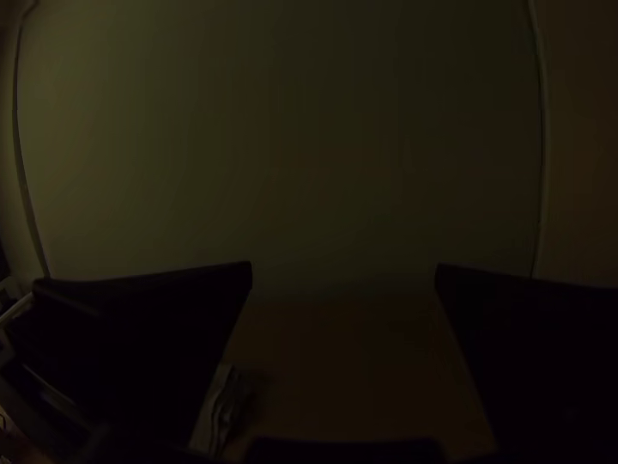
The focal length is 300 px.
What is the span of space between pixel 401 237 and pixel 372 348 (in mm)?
276

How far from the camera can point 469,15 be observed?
475 millimetres

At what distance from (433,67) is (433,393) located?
0.648m

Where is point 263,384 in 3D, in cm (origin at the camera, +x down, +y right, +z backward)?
(27.6, -8.8, -47.8)

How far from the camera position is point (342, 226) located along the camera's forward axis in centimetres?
68.0

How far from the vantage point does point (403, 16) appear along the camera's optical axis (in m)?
0.501

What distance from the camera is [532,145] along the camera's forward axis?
562mm

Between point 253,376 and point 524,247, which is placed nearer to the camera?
point 253,376

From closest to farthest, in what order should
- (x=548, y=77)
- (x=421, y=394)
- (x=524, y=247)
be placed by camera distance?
(x=421, y=394), (x=548, y=77), (x=524, y=247)

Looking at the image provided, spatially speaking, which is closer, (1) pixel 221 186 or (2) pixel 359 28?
(2) pixel 359 28

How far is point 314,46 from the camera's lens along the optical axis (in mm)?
549

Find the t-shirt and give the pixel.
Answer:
(217, 413)

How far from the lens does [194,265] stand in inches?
30.03

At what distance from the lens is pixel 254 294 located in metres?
0.771

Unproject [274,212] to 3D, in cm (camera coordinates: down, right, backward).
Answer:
(-4.4, -8.1, -68.5)

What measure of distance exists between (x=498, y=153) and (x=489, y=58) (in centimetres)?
23.5

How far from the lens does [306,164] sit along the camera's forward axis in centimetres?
63.9

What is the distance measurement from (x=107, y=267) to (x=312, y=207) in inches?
28.28
